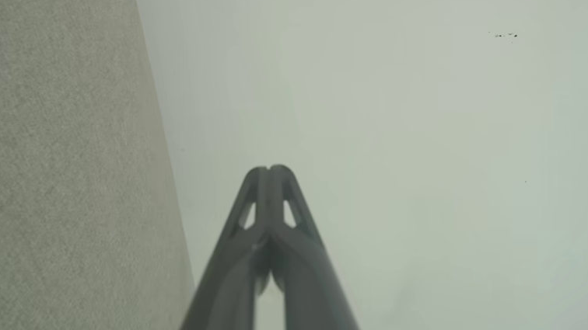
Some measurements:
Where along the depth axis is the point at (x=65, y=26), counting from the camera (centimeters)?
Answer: The camera is 22.8 centimeters from the point at (x=65, y=26).
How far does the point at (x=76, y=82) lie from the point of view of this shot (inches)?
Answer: I'd estimate 9.5 inches.
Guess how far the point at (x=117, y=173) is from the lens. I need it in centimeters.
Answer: It's 29.9 centimeters away.
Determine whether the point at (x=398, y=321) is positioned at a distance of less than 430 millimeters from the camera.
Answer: No
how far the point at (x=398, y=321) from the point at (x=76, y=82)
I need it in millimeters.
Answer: roughly 975 millimeters
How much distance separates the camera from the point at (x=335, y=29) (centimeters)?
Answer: It's roughly 58.1 centimeters from the lens.
